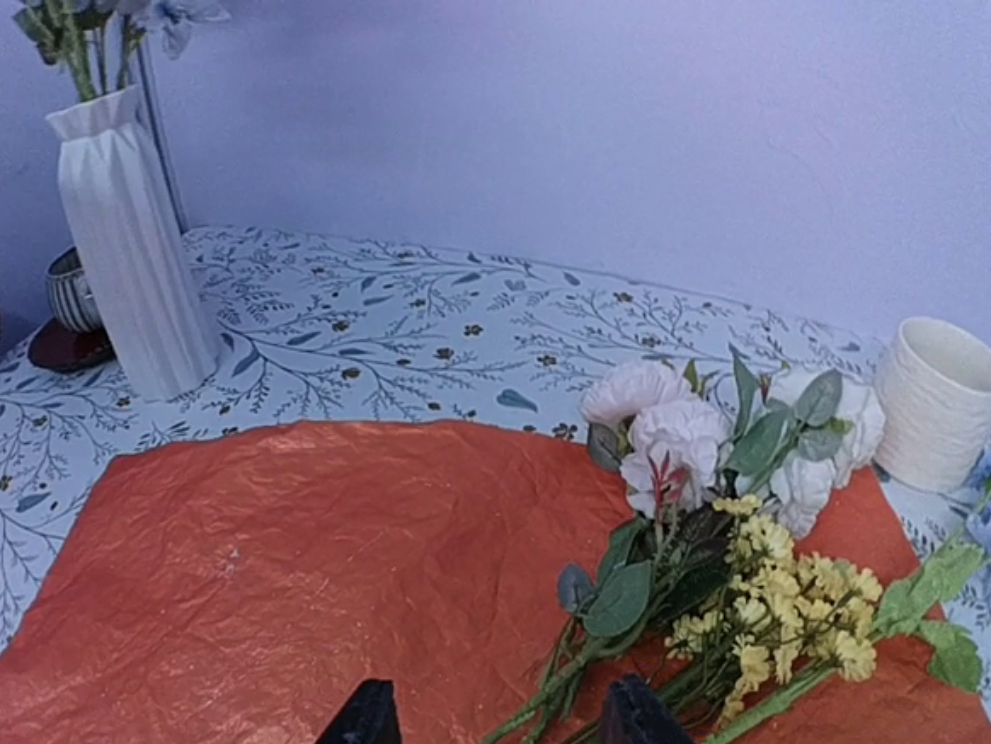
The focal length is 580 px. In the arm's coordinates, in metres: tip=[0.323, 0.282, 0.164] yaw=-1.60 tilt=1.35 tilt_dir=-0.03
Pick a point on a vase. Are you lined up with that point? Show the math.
Vase: pixel (111, 183)
Going straight down, the gripper lands: below the image
Error right in the image ≈ -0.247 m
Error up in the image ≈ 0.295 m
Image right, in the arm's axes = (cos(yaw), sin(yaw)) = (cos(-1.60), sin(-1.60)) = (-0.029, -1.000)
Image up, in the arm's axes = (-sin(yaw), cos(yaw)) = (1.000, -0.029)
Move = error right * image right + error up * image up = -0.247 * (-0.029, -1.000) + 0.295 * (1.000, -0.029) = (0.302, 0.238) m
Goal = tip + move = (0.323, 0.282) + (0.302, 0.238) = (0.625, 0.520) m
Length of the move = sqrt(0.302^2 + 0.238^2) = 0.385 m
Lined up (within 0.02 m)? 0.385 >= 0.02, so no
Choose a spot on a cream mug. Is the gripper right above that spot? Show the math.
Cream mug: pixel (944, 387)
Going straight down, the gripper lands: below the image
Error right in the image ≈ 0.271 m
Error up in the image ≈ 0.180 m
Image right, in the arm's axes = (cos(yaw), sin(yaw)) = (cos(-1.60), sin(-1.60)) = (-0.029, -1.000)
Image up, in the arm's axes = (-sin(yaw), cos(yaw)) = (1.000, -0.029)
Move = error right * image right + error up * image up = 0.271 * (-0.029, -1.000) + 0.180 * (1.000, -0.029) = (0.172, -0.276) m
Goal = tip + move = (0.323, 0.282) + (0.172, -0.276) = (0.495, 0.006) m
Length of the move = sqrt(0.172^2 + (-0.276)^2) = 0.325 m
Lined up (within 0.02 m)? 0.325 >= 0.02, so no
